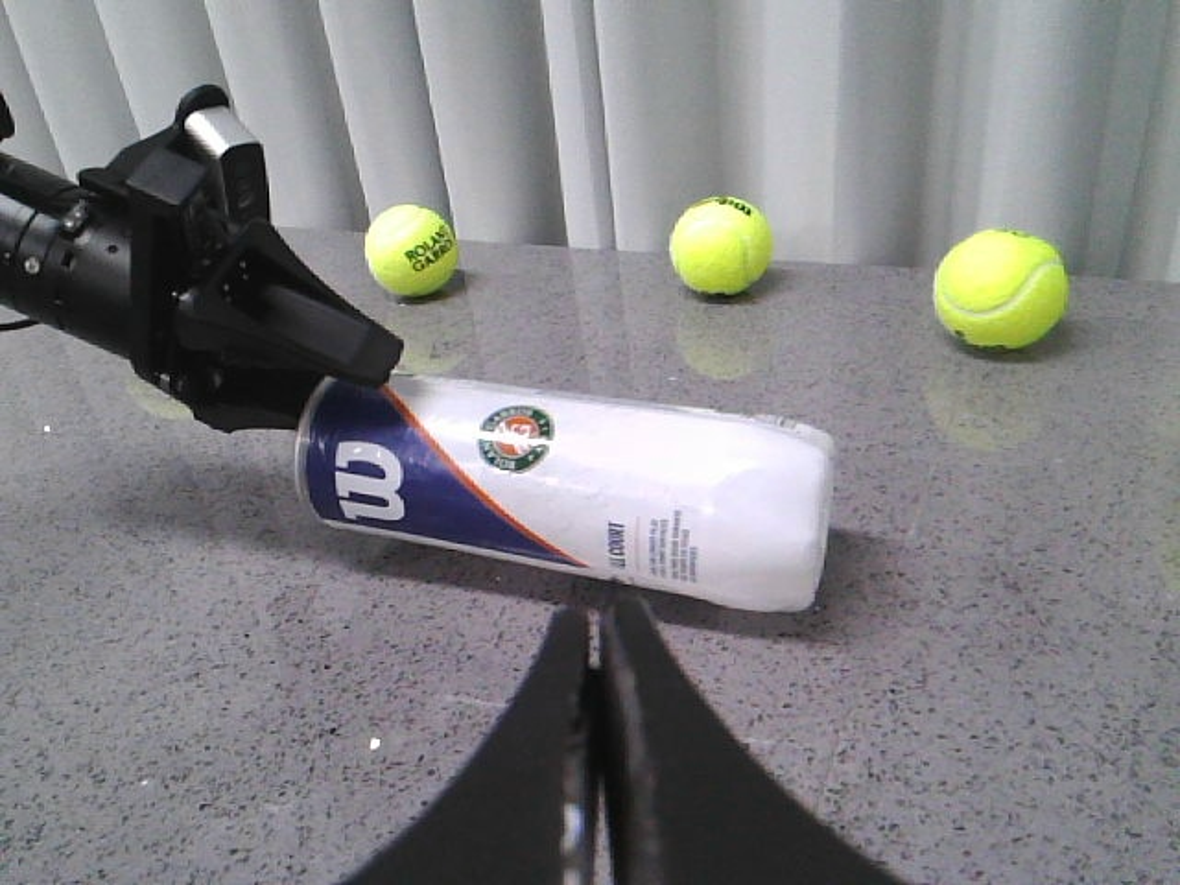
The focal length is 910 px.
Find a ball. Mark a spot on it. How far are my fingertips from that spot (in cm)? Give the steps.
Where the fingertips would meet: at (607, 670), depth ≈ 11.7 cm
Ball: at (1002, 284), depth ≈ 48.4 cm
Ahead = object depth - fingertip depth = 48.4 - 11.7 = 36.7 cm
Right of the fingertips ≈ 21.8 cm
Down from the fingertips ≈ -10.4 cm
Distance = √(ahead² + right² + down²) = √(36.7² + 21.8² + (-10.4)²) = 43.9 cm
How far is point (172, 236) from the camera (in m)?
0.318
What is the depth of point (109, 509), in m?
0.474
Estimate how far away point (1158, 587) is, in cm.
34.6
